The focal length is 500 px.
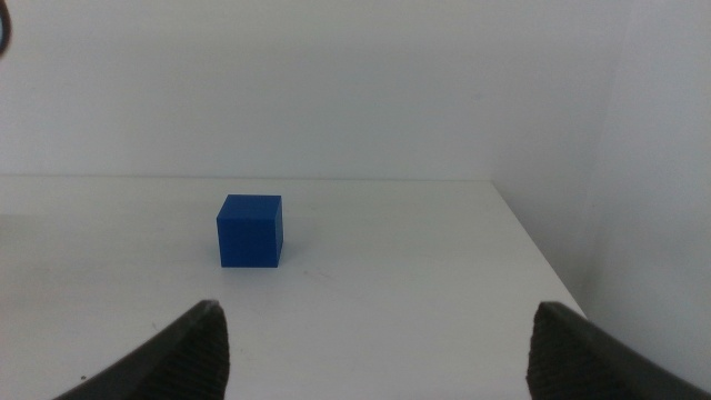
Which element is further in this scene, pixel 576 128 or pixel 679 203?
pixel 576 128

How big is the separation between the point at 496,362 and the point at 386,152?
35.4cm

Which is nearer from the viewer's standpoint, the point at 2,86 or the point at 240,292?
the point at 240,292

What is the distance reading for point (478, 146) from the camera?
0.659 metres

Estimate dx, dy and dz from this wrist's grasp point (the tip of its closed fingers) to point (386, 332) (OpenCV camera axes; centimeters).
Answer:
(1.7, 7.2, 26.9)

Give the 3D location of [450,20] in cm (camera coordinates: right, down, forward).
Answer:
(11.1, -20.8, 58.9)

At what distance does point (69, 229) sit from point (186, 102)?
20.0 cm

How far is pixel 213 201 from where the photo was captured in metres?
0.595

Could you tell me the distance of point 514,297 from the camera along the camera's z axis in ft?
1.423

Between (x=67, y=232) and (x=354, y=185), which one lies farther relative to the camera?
(x=354, y=185)

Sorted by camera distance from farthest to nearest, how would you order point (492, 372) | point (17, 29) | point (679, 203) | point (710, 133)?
1. point (17, 29)
2. point (679, 203)
3. point (710, 133)
4. point (492, 372)

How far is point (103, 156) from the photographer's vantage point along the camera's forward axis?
2.128 feet

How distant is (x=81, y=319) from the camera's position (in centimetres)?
39.4

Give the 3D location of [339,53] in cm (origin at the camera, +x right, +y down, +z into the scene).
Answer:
(-2.0, -17.3, 60.2)

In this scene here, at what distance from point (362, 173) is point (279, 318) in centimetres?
30.7

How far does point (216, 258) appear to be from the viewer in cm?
48.3

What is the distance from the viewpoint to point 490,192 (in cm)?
64.5

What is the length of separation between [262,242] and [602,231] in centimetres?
44.8

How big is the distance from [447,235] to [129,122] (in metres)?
0.414

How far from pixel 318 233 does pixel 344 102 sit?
0.186 m

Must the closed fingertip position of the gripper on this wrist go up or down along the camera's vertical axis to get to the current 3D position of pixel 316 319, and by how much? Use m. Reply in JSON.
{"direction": "down", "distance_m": 0.064}

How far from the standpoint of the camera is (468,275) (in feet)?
1.525

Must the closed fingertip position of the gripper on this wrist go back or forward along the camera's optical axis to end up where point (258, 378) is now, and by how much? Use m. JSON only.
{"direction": "forward", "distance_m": 0.222}

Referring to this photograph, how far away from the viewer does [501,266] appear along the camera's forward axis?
48.3cm

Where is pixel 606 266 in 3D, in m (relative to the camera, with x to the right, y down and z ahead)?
(0.317, 0.085, 0.641)

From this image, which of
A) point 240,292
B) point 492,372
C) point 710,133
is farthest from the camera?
point 710,133

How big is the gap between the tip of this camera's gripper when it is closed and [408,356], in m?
0.261
